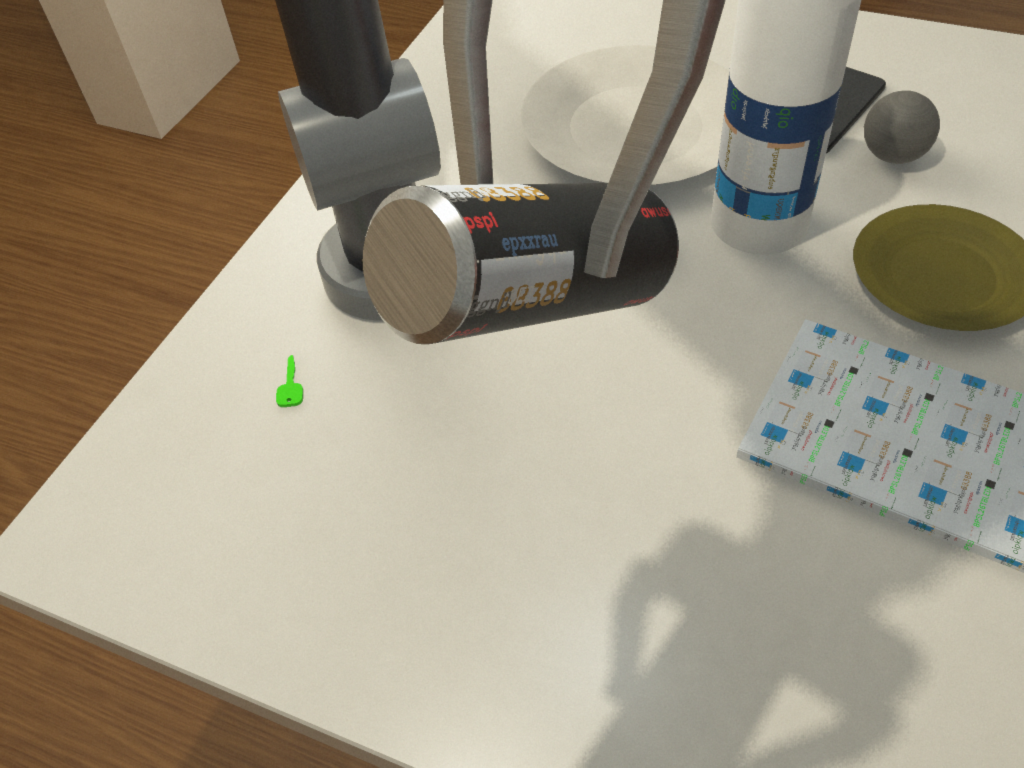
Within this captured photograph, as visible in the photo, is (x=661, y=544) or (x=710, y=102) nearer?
(x=661, y=544)

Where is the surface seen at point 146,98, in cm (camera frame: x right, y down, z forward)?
(-80.7, -63.1, 214.5)

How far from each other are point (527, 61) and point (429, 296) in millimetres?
829

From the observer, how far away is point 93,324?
6.124 feet

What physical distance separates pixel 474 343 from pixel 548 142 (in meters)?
0.258

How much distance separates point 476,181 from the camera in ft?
1.246

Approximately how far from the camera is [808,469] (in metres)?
0.707

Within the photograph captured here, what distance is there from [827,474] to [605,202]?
16.94 inches

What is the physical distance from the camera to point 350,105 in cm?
70.7

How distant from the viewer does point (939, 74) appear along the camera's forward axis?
1.016 meters

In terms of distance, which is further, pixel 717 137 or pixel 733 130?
pixel 717 137

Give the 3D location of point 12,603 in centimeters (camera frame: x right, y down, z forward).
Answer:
(-36.2, 15.9, 70.4)

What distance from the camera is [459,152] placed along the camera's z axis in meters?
0.383

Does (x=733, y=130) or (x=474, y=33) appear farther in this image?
(x=733, y=130)

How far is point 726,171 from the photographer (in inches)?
32.51

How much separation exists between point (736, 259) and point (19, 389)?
1.432 metres

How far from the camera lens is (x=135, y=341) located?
6.008 ft

